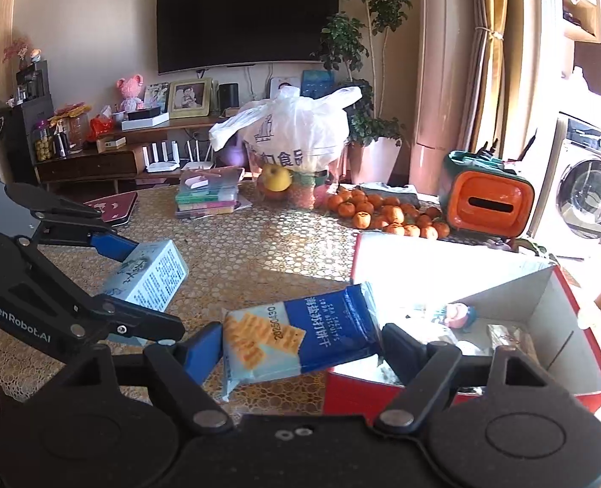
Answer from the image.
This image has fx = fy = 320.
**how far away is the biscuit packet at [298, 337] from the camera in this shot
Round it.**
Approximately 13cm.

**Please tell me the depth of the spot at [98, 423] as seen from the camera. Round it.**
Approximately 4cm.

**What is the distance between the spot at [98, 423] and the spot at [478, 132], measured point to point? Round it.**
Approximately 159cm.

**Distance of the spot at [269, 313] from the lens? Round it.**
Approximately 14cm.

**For my depth test, please say which of the spot at [278, 164] and the spot at [295, 15] is the farther object.**
The spot at [295, 15].

**Based on this photo, what's the distance between the spot at [278, 164] and the biscuit packet at [298, 337]? Round it.**
Approximately 52cm.

